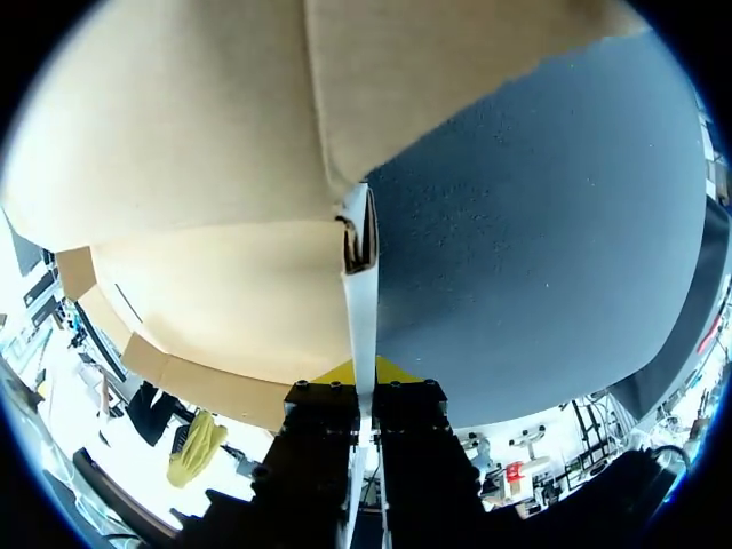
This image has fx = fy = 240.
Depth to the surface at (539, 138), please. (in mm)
82 millimeters
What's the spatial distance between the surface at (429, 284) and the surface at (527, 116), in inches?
4.1 inches
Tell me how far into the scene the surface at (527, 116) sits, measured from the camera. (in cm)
7.8 centimeters
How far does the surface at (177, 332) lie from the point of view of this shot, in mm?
135 millimeters
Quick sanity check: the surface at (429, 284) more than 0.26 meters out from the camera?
no
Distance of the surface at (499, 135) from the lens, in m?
0.086 meters
